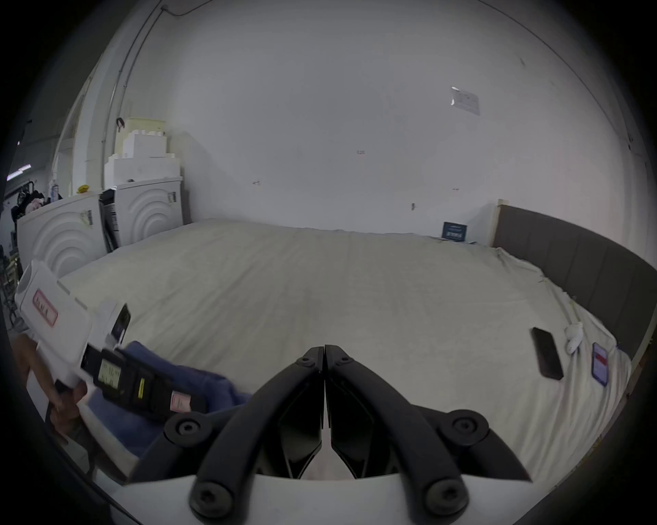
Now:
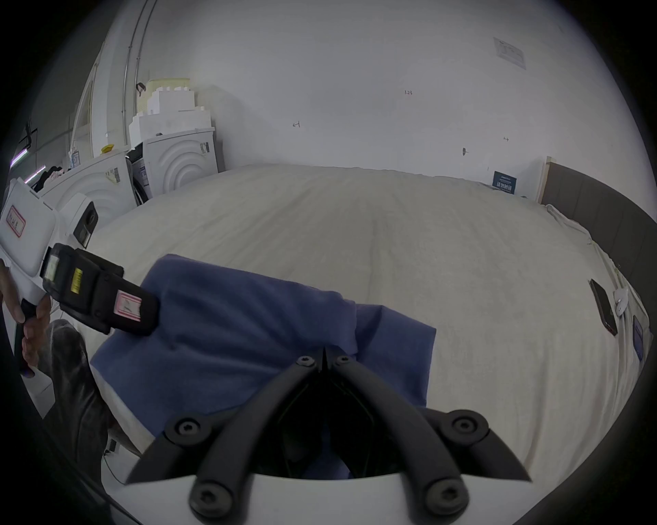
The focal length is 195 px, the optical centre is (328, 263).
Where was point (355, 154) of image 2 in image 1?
[309, 214]
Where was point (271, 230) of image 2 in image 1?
[212, 313]
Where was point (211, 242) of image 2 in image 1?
[166, 320]
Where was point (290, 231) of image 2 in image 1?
[226, 317]
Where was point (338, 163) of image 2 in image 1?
[293, 222]
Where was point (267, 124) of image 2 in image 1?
[230, 179]
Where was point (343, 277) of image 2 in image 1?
[257, 364]
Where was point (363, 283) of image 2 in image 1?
[270, 370]
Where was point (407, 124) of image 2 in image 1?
[358, 184]
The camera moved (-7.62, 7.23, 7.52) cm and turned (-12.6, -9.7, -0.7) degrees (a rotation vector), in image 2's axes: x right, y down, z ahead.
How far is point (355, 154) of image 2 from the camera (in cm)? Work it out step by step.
In image 1: (309, 214)
Lens distortion: too large to triangulate
Estimated depth ~ 99.3 cm
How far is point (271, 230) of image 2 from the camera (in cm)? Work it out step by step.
In image 1: (212, 313)
Lens distortion: too large to triangulate
Estimated depth ~ 30.6 cm
